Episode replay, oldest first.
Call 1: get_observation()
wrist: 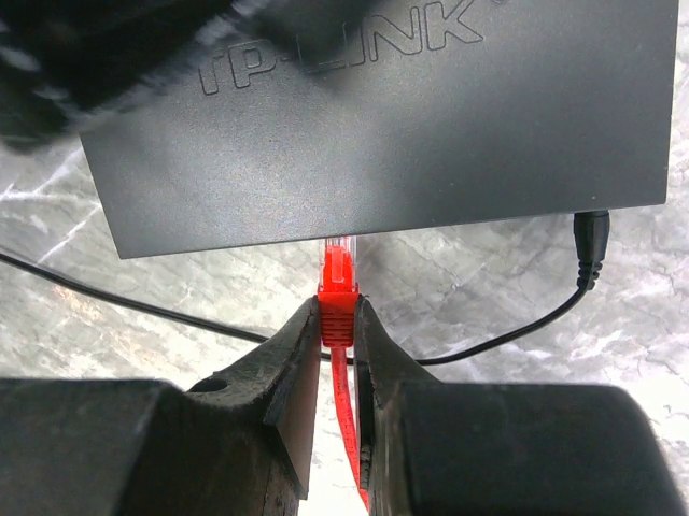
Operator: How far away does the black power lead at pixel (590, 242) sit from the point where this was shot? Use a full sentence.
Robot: Along the camera's viewing axis, the black power lead at pixel (590, 242) is 12.2 centimetres out.
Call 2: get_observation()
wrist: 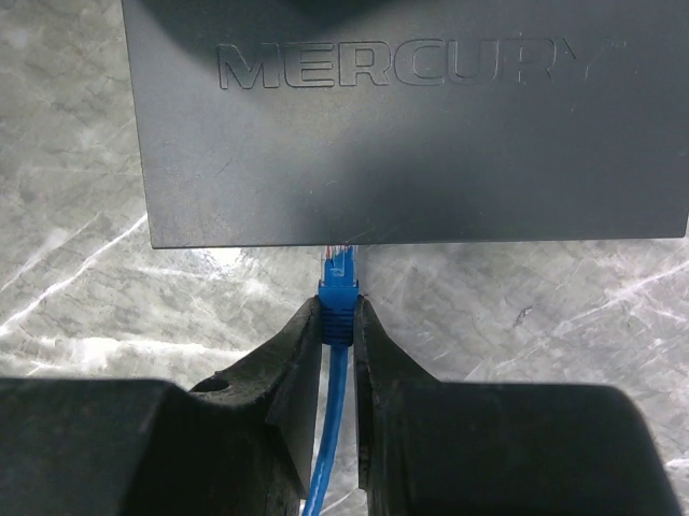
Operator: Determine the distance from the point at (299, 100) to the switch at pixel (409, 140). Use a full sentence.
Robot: Measured in 3D, the distance from the point at (299, 100) to the switch at pixel (409, 140) is 3.3 centimetres.
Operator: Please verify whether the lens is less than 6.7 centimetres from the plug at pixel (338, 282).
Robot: No.
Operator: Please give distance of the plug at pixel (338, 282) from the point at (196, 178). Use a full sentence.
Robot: A string stretched from the plug at pixel (338, 282) to the point at (196, 178) would measure 5.4 centimetres.
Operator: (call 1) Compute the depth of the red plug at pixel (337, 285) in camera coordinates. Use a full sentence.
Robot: The camera sees the red plug at pixel (337, 285) at a depth of 13.7 centimetres.
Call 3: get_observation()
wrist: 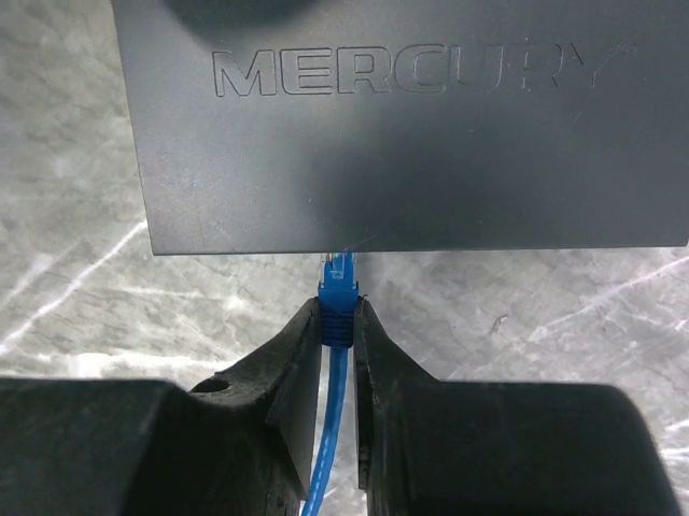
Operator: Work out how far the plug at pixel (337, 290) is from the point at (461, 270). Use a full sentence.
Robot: The estimated distance from the point at (461, 270) to the plug at pixel (337, 290) is 4.6 centimetres.
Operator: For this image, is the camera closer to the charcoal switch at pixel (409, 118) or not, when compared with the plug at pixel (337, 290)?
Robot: Yes.
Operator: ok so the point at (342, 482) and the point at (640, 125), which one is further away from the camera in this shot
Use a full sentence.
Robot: Of the pair the point at (342, 482) and the point at (640, 125), the one farther out is the point at (342, 482).
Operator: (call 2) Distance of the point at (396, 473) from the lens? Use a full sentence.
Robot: The z-distance from the camera to the point at (396, 473) is 3.7 centimetres.
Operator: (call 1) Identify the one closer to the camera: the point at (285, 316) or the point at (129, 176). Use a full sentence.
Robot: Comparing how far the point at (285, 316) and the point at (129, 176) are from the camera, the nearer is the point at (129, 176).
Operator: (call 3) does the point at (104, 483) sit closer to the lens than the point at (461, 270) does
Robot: Yes.
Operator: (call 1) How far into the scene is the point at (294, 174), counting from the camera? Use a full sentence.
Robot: Measured from the camera, the point at (294, 174) is 11.1 centimetres away.
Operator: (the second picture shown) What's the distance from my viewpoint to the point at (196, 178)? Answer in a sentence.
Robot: The camera's distance to the point at (196, 178) comes out to 12.5 centimetres.
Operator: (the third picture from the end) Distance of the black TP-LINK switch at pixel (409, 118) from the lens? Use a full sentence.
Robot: Seen from the camera, the black TP-LINK switch at pixel (409, 118) lies at a depth of 10.4 centimetres.
